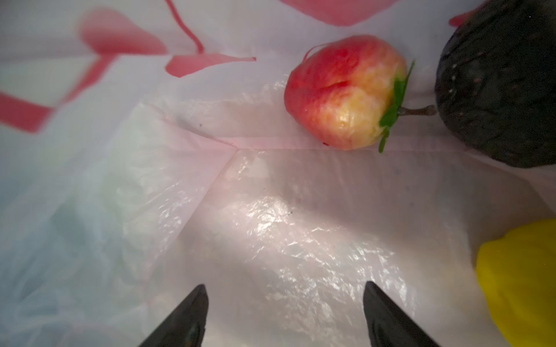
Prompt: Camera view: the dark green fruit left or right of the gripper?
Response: Right!

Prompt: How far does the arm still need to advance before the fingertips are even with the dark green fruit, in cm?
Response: Estimated 3.2 cm.

